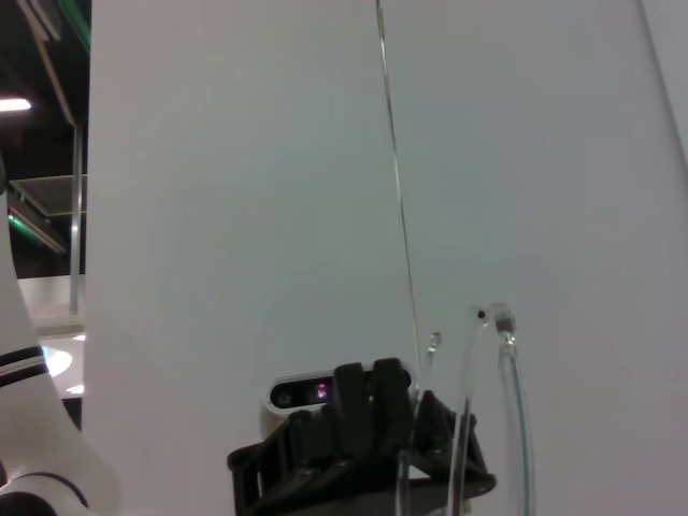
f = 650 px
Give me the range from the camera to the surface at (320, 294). 78.9 cm
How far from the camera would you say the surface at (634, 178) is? 81.5 cm
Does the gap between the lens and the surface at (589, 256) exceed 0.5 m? yes
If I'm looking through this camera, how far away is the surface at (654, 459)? 72.7 cm
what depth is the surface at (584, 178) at 81.9 cm
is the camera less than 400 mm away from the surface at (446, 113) no
